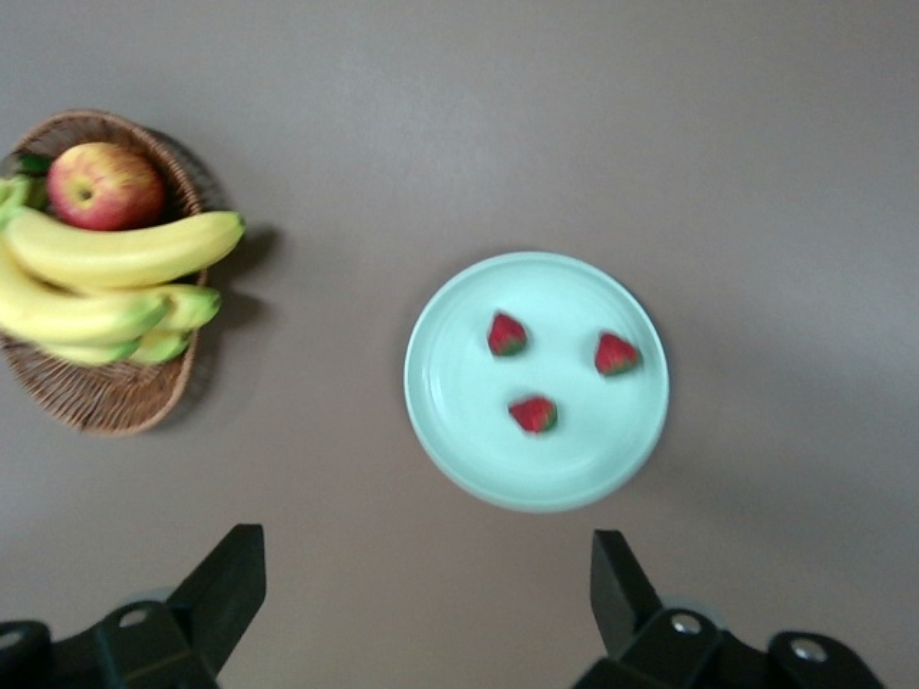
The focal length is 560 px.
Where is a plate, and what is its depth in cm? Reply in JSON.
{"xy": [460, 429], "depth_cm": 45.8}
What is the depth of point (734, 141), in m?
0.383
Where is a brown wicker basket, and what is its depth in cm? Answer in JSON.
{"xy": [108, 402], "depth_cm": 51.7}
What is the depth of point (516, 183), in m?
0.418
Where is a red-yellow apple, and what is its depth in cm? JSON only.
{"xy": [105, 187], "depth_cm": 41.1}
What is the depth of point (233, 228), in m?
0.420
